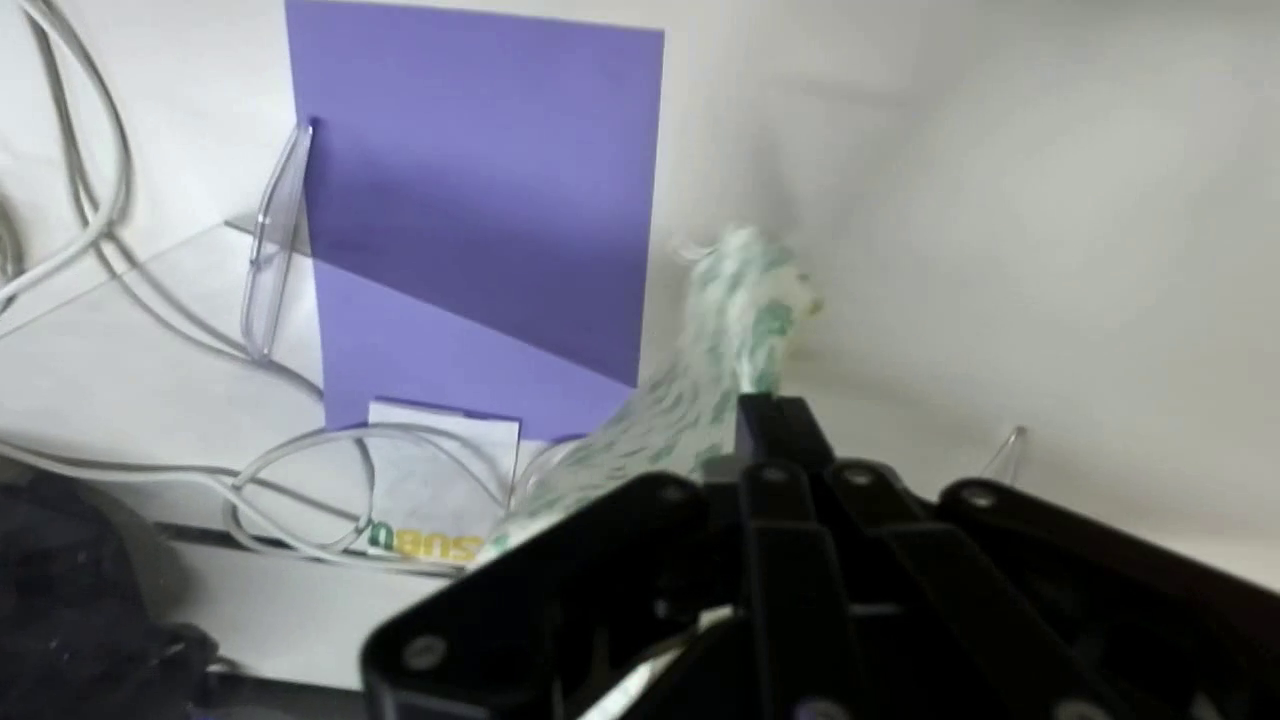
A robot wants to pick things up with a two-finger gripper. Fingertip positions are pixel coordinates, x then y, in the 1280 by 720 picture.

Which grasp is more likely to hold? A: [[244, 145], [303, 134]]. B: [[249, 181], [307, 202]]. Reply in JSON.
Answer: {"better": "B", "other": "slips"}

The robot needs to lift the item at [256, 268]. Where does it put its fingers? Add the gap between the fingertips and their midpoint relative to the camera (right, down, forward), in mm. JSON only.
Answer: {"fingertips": [[257, 177], [295, 216]], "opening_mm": 36, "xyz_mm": [-269, -123, 540]}

